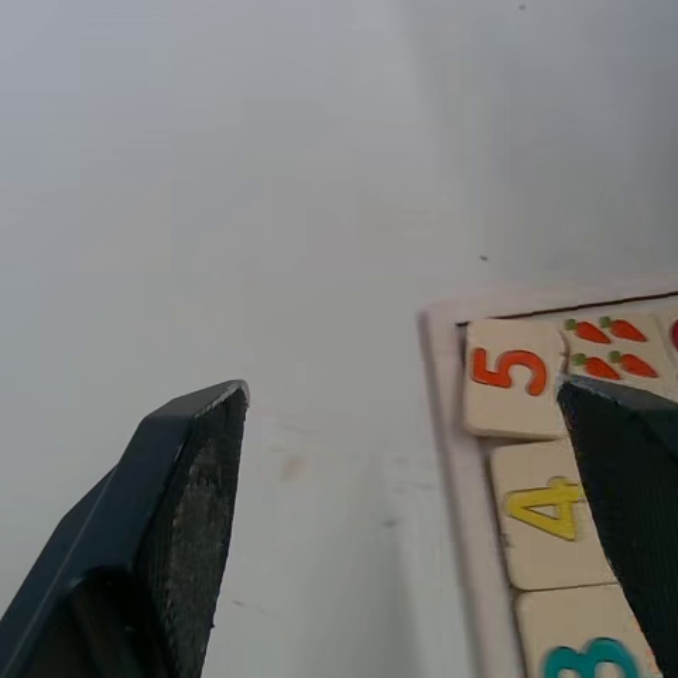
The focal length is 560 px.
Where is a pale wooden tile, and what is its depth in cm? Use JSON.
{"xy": [516, 356], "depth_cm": 16.5}
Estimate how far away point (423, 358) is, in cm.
17.0
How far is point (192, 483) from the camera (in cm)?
7.2
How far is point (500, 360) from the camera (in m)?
0.165
